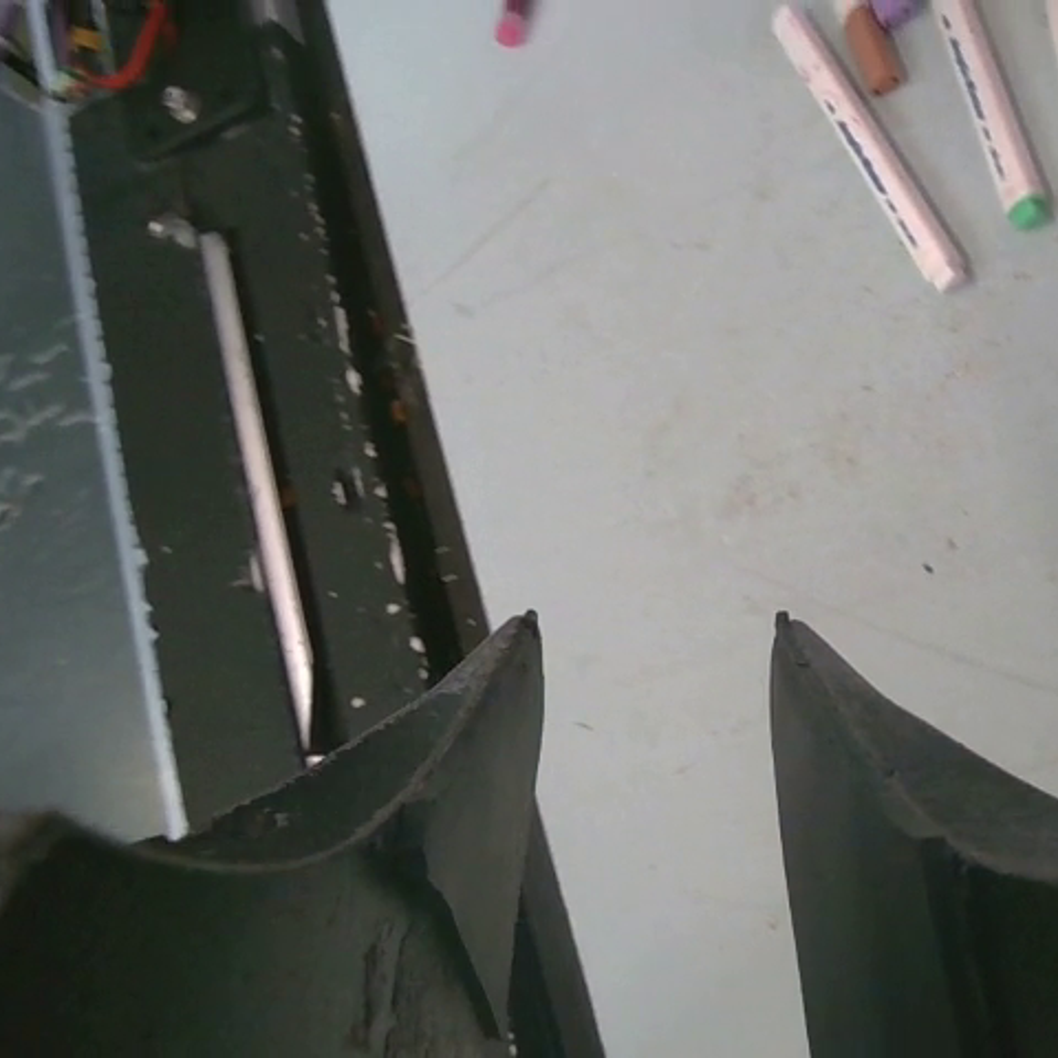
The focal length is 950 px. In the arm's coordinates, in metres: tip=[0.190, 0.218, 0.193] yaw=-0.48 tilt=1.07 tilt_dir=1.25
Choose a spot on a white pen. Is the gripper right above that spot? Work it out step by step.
White pen: pixel (867, 144)
Spot straight below the gripper: (810, 660)
Error right in the image ≈ 0.027 m
Error up in the image ≈ 0.178 m
Image right, in the arm's axes = (cos(yaw), sin(yaw)) = (cos(-0.48), sin(-0.48)) = (0.887, -0.462)
Image up, in the arm's axes = (-sin(yaw), cos(yaw)) = (0.462, 0.887)
Move = error right × image right + error up × image up = 0.027 × (0.887, -0.462) + 0.178 × (0.462, 0.887) = (0.106, 0.145) m
Target = tip + move = (0.190, 0.218) + (0.106, 0.145) = (0.296, 0.363) m
Length of the move = √(0.106² + 0.145²) = 0.180 m
Lined up (within 0.02 m)? 0.180 ≥ 0.02, so no
